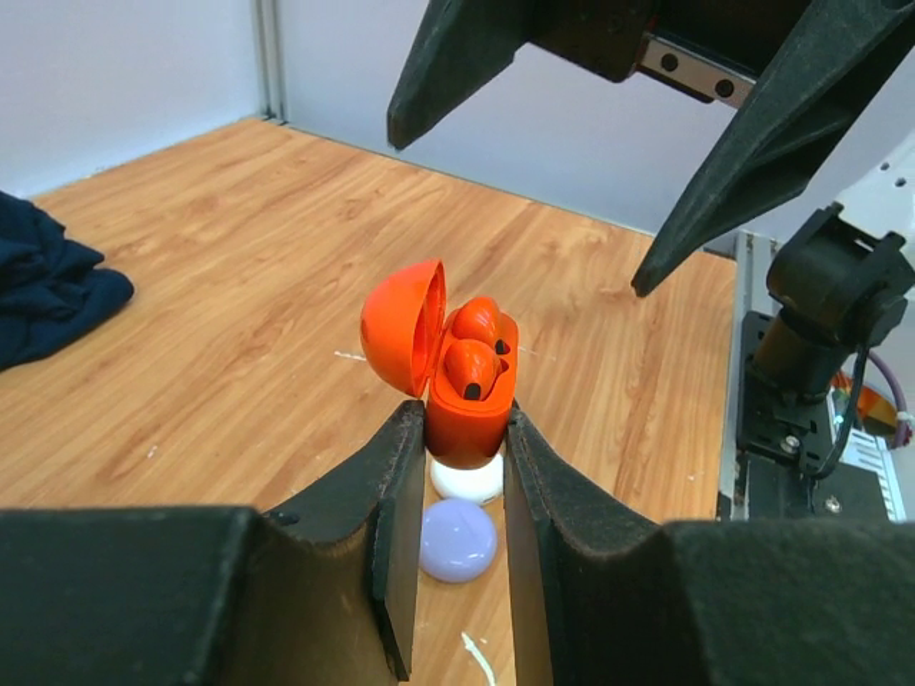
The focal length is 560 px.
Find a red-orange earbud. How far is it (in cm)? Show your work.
Pixel: (472, 363)
Opposite edges: (445, 356), (495, 381)
Size in pixels = √((495 - 445)² + (381 - 356)²) = 56 px
True size ≈ 1.3 cm
Distance = focal length · true size / size in pixels = 560 · 1.3 / 56 = 13.0 cm
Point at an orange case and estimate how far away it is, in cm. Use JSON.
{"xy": [405, 332], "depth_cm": 12.4}
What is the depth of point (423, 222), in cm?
64.0
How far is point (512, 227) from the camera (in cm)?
65.8
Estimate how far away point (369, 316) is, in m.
0.129
